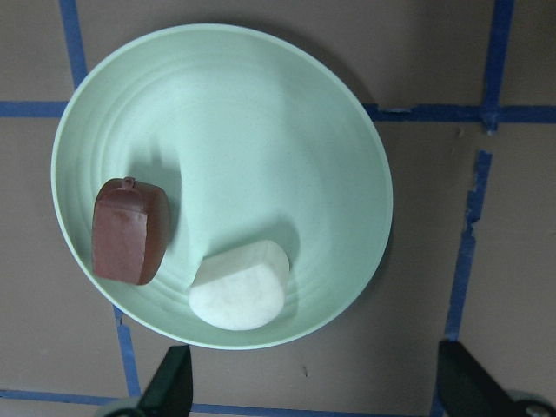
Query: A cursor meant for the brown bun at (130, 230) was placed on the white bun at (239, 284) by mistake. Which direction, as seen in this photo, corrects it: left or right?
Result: left
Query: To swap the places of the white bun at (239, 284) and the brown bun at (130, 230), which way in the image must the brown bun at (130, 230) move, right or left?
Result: right
